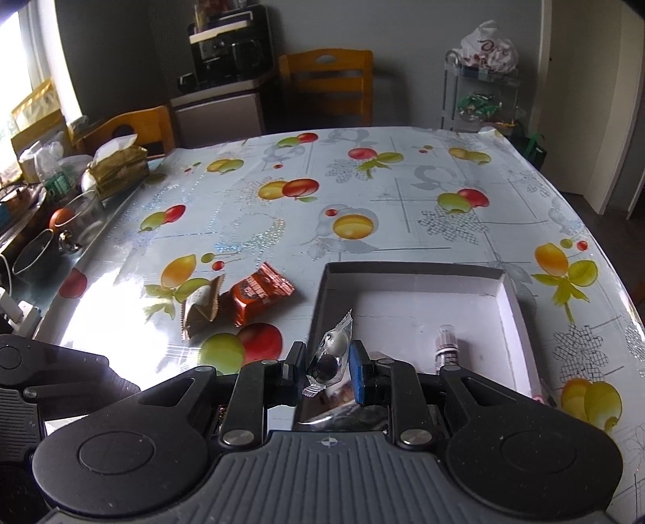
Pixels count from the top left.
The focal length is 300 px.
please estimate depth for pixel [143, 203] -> 51.6 cm
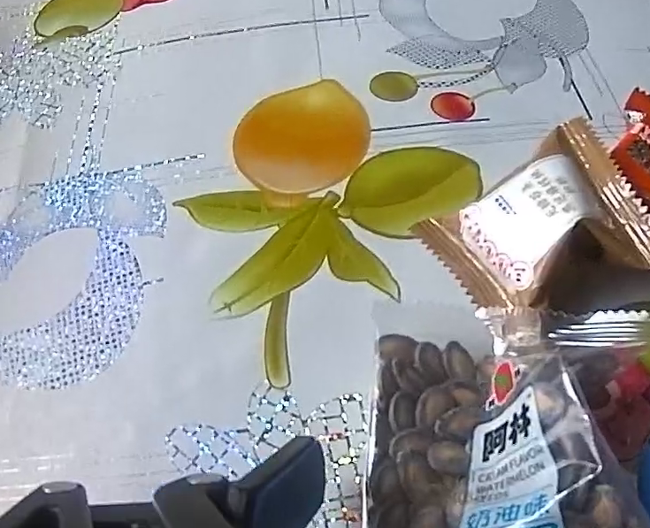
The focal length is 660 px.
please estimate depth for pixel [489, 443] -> 14.4 cm
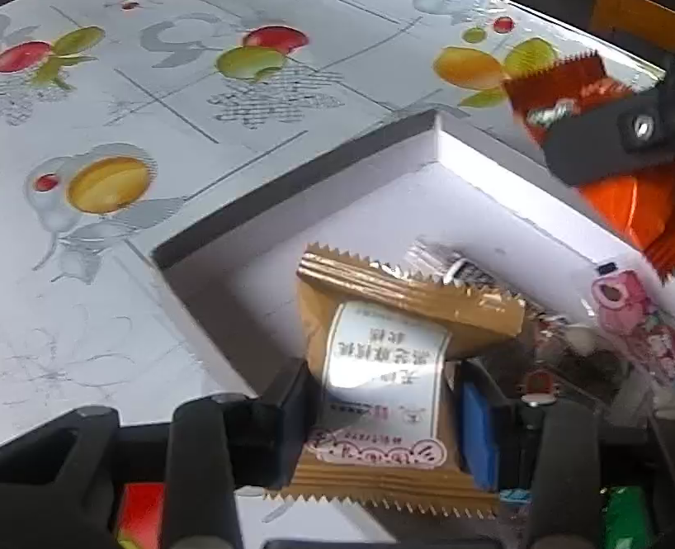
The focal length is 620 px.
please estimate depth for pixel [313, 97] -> 42.6 cm
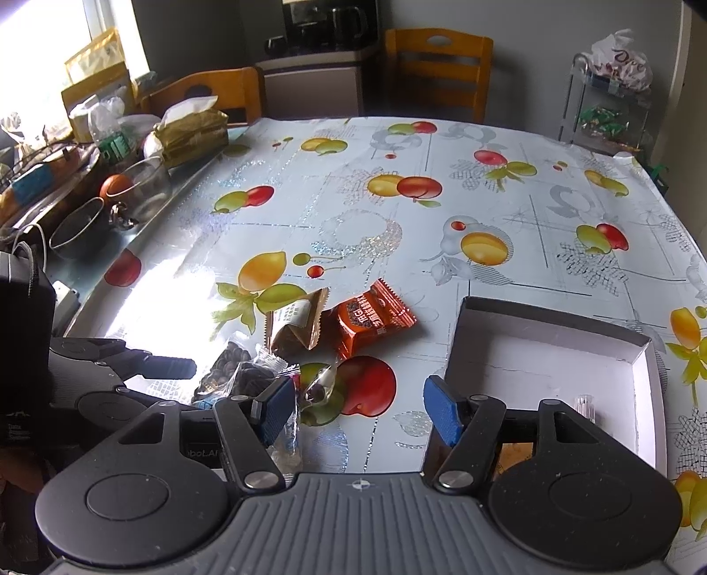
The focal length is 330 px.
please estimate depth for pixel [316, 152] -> 52.2 cm
